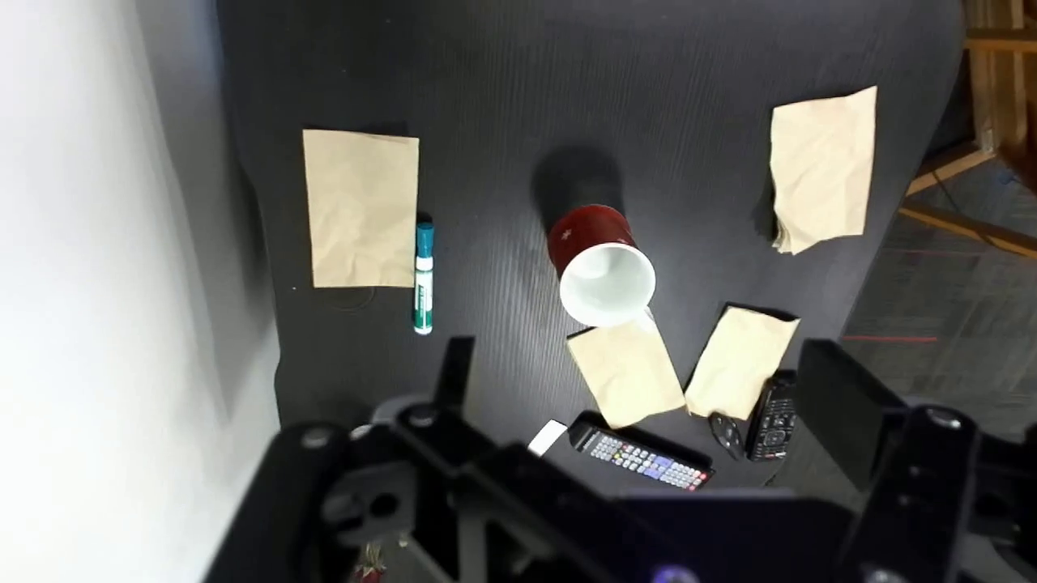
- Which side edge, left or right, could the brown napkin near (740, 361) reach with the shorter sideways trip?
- right
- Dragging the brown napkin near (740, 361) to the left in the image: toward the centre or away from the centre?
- toward the centre
